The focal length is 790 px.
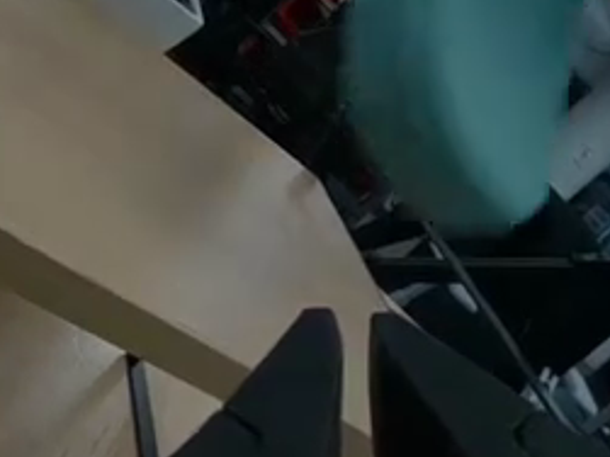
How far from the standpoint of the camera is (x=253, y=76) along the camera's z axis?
2.631 feet

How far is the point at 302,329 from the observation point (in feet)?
0.323

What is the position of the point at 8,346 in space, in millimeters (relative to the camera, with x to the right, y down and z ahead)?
(-142, 57, 373)

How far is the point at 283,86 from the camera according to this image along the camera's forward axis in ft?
2.639

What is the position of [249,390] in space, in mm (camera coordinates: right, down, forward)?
(-6, 16, 80)

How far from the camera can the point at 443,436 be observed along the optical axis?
72mm

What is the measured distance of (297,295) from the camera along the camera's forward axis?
25.9 centimetres

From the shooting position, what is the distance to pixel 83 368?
0.408m

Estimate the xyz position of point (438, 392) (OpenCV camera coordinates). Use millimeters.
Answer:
(13, 16, 79)

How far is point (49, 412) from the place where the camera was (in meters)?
0.364

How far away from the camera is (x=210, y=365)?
18.7 cm

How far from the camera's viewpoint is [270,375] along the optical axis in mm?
83
